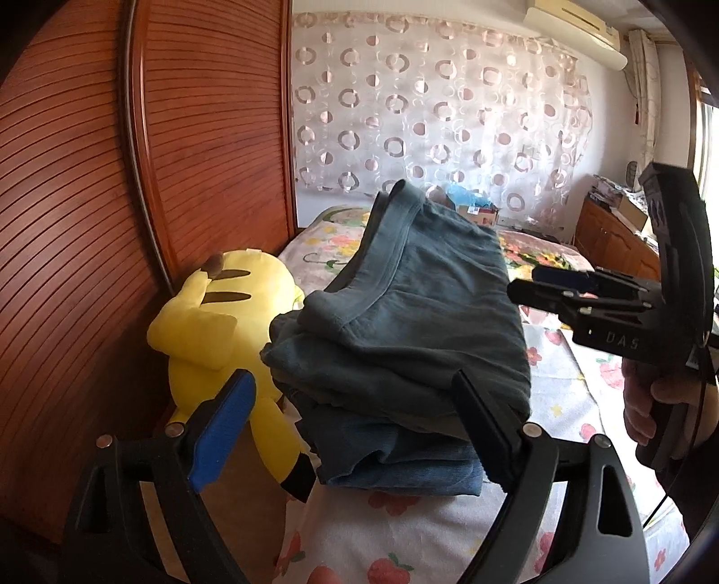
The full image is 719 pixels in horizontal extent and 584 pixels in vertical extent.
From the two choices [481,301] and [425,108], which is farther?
[425,108]

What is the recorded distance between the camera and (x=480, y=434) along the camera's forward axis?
7.7cm

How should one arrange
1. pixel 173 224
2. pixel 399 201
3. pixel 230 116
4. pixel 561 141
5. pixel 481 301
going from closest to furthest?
1. pixel 481 301
2. pixel 399 201
3. pixel 173 224
4. pixel 230 116
5. pixel 561 141

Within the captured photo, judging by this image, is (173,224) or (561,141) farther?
(561,141)

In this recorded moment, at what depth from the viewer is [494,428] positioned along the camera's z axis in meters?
0.07

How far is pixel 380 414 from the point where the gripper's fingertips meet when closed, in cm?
4.0

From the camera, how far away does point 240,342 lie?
39.9cm

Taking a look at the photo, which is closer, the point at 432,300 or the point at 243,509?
the point at 432,300

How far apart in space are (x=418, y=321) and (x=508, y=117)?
209.9cm

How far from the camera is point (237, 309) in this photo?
0.47 m

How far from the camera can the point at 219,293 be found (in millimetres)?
497

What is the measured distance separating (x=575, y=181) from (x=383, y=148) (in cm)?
155.5

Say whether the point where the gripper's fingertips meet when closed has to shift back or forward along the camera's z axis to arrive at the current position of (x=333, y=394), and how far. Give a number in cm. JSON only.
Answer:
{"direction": "forward", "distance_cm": 2.7}

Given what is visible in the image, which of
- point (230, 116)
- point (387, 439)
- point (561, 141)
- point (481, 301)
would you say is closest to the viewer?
point (387, 439)

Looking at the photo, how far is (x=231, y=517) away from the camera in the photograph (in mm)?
297

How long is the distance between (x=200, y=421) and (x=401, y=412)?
0.11 metres

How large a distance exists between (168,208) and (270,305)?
13.85 inches

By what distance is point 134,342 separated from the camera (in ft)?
1.51

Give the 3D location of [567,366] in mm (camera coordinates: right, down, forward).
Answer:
(293, 83, 288)

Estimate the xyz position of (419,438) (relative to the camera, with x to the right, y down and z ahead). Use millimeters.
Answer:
(42, 83, 156)

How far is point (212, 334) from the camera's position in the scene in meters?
0.38

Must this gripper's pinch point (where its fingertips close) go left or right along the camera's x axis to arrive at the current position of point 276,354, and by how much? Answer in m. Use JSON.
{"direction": "left", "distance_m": 0.043}

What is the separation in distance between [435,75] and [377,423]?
212.2 centimetres

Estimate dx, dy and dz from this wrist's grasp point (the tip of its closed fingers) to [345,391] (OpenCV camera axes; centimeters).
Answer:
(-0.3, 1.4, 2.1)

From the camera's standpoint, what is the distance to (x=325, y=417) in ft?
0.53

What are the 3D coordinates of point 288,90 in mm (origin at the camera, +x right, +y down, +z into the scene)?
(-264, -894, 889)

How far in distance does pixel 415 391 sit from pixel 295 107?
2.27 metres
